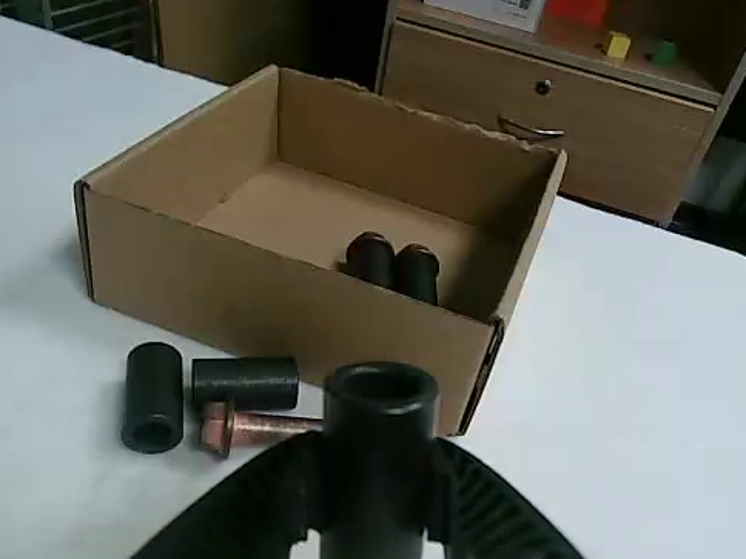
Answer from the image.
1. For a 2 inches opening, is the upright loose black sleeve seen at (154, 399) narrow enough? Return JSON.
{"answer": true}
2. Measure the straight-line distance from the upright loose black sleeve seen at (154, 399) to the loose copper bolt seen at (262, 425). Give it in inches. Return JSON.
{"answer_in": 1.4}
3. For my depth test, please say which of the short black cylindrical sleeve seen at (379, 445) and the loose copper bolt is the farther object. Return JSON.
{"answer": "loose copper bolt"}
